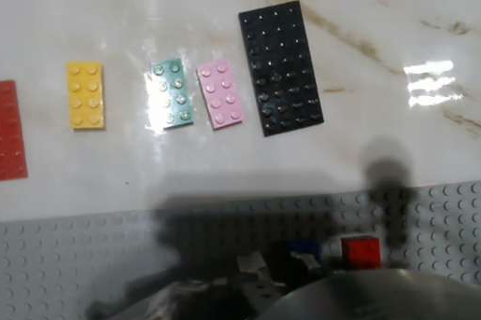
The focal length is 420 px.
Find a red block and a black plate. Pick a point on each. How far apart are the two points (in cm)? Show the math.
Red block: pixel (360, 251), depth ≈ 21.6 cm
Black plate: pixel (280, 68), depth ≈ 21.8 cm
Offset in the image plane ≈ 10.2 cm
Depth offset = 21.8 - 21.6 = 0.2 cm
Distance = √(offset in the image plane² + depth offset²) = √(10.2² + 0.2²) = 10.2 cm
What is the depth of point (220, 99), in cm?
21.1
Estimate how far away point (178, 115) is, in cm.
21.1
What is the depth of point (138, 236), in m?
0.216
